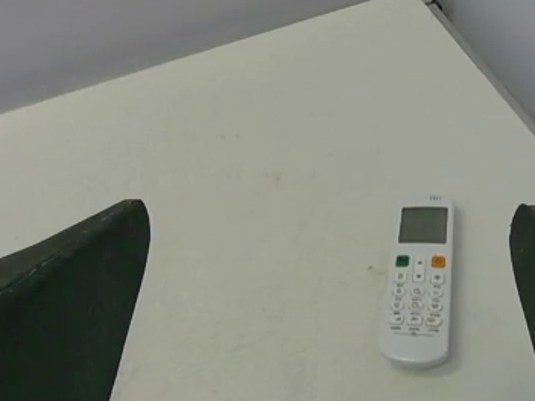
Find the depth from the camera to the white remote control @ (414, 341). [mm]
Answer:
404 mm
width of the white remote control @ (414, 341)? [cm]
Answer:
4.5 cm
